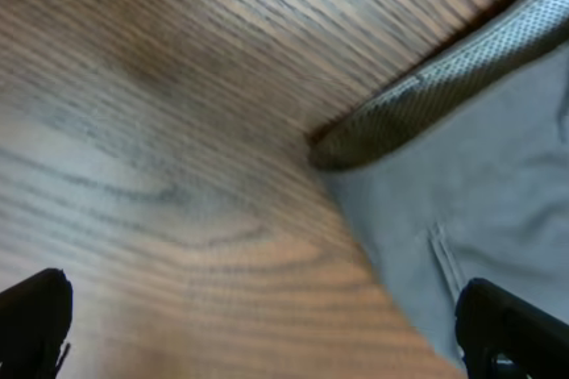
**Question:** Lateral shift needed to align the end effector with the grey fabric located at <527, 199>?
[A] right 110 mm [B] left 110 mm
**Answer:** A

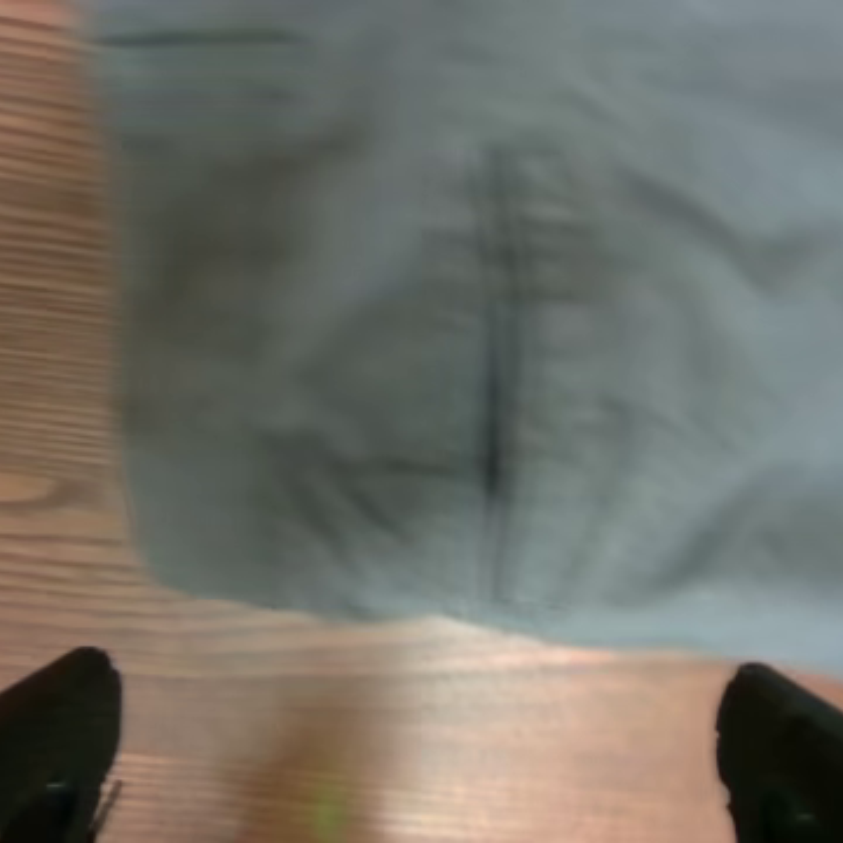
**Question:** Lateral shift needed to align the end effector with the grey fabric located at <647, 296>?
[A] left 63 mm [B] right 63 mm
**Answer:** B

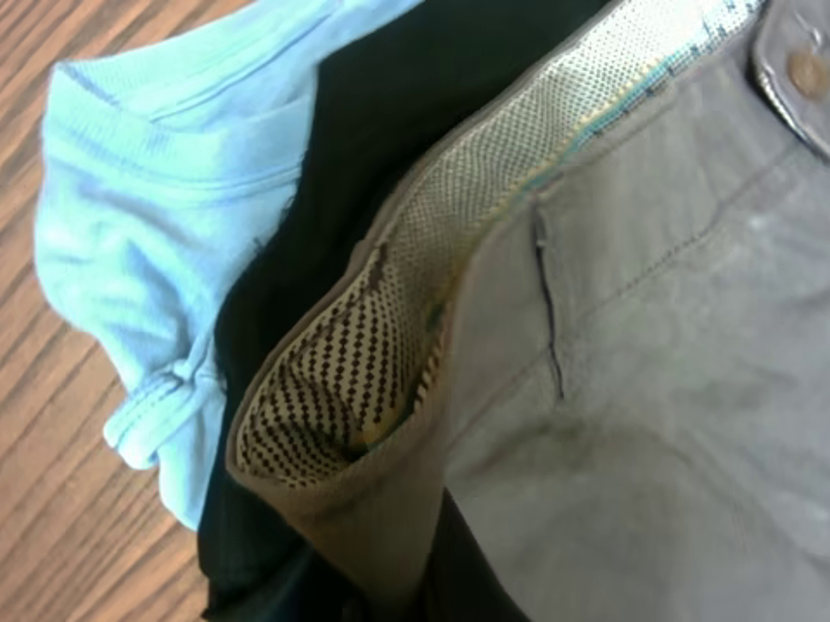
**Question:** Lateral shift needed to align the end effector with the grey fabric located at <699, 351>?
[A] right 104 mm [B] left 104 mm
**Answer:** A

